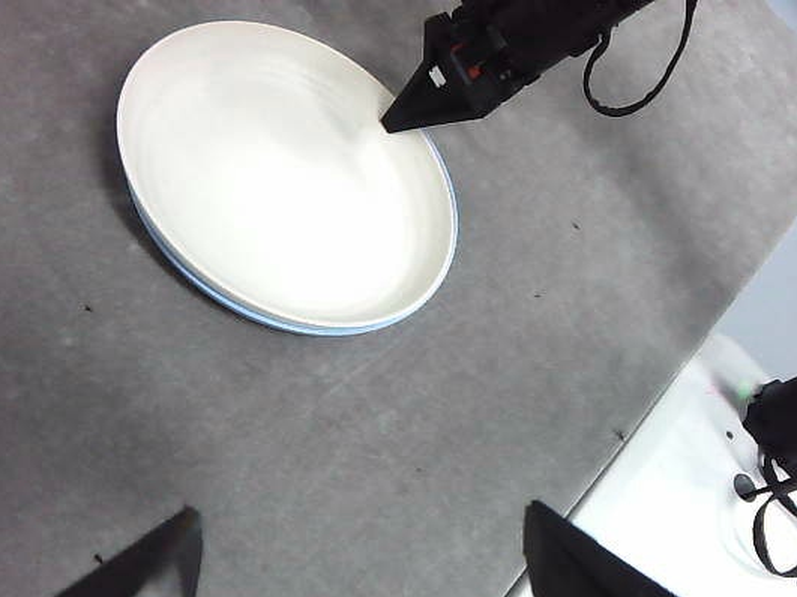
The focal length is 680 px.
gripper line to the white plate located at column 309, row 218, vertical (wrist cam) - Up: 0.8cm
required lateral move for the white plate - Left
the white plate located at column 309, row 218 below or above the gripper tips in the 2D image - Above
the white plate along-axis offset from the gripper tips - 31.2cm
